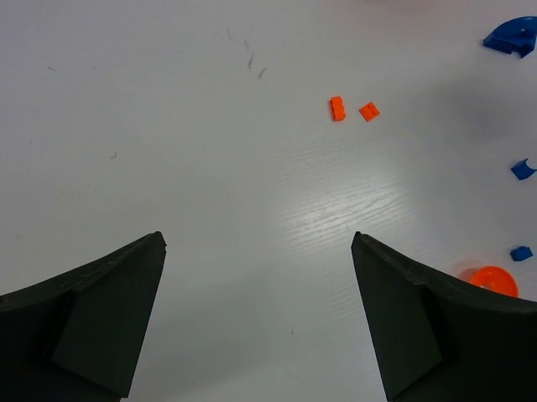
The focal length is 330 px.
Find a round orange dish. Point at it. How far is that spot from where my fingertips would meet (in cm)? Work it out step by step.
Where the fingertips would meet: at (256, 242), depth ~ 14.9 cm
Round orange dish: at (492, 278), depth ~ 30.9 cm
Forward = object depth - fingertip depth = 30.9 - 14.9 = 16.0 cm
Right of the fingertips ~ 21.7 cm
Down from the fingertips ~ 5.5 cm
Distance = sqrt(forward**2 + right**2 + down**2) = sqrt(16.0**2 + 21.7**2 + 5.5**2) = 27.5 cm
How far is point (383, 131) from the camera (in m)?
0.342
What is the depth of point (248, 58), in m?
0.346
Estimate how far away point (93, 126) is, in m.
0.322
